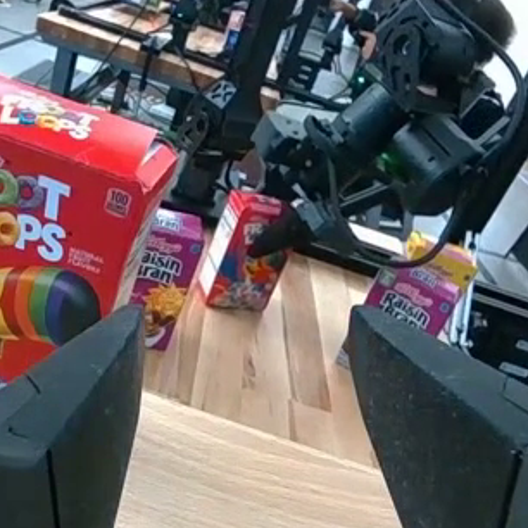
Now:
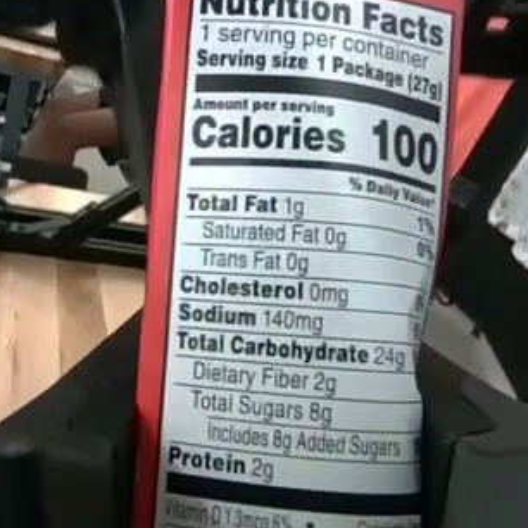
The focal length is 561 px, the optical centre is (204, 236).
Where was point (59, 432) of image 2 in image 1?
on the gripper
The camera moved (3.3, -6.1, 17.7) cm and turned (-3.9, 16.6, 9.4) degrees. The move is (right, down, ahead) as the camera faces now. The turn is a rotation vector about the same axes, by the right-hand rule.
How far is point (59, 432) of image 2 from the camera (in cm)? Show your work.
Same point in image 1: it moves with the camera, so can't triangulate
Depth by eye ≈ 5.9 cm
